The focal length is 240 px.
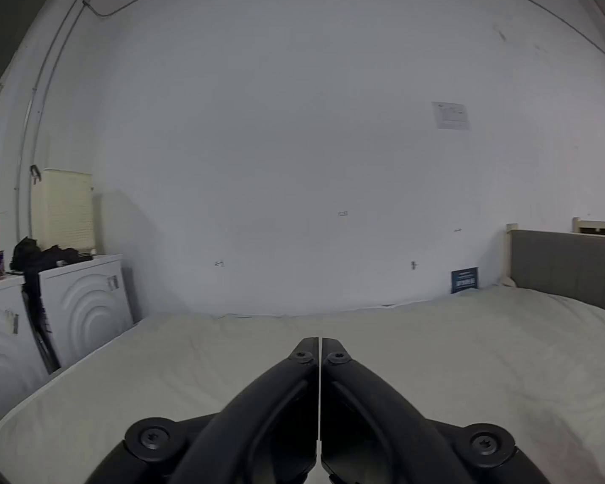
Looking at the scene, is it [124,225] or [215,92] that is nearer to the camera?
[215,92]

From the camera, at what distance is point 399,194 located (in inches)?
43.29

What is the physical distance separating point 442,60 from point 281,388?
1682 mm

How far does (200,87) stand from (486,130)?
66.09 inches

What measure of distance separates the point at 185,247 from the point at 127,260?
47.2 cm

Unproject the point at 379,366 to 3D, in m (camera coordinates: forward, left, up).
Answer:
(0.614, -0.214, -0.362)

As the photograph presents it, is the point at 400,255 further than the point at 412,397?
Yes

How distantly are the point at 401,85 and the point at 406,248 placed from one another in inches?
34.75

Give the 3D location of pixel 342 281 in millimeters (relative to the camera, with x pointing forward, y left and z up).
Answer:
(1152, -194, -193)

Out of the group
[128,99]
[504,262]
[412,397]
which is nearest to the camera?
[412,397]

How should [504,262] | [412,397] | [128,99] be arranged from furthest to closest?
1. [128,99]
2. [504,262]
3. [412,397]

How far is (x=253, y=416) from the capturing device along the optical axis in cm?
5.7

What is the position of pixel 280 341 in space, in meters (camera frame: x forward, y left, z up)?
(0.837, 0.085, -0.366)

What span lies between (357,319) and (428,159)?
0.86m

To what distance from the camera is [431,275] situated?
1.12 meters

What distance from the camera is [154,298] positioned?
1253 millimetres

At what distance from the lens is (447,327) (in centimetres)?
74.4

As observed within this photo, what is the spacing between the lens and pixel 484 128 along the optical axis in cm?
101.9

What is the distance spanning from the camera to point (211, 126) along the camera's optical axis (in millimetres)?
1142

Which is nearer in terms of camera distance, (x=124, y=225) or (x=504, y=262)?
(x=504, y=262)

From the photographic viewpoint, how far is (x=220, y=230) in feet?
3.88

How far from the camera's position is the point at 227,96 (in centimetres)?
112.1

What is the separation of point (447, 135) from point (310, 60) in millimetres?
852
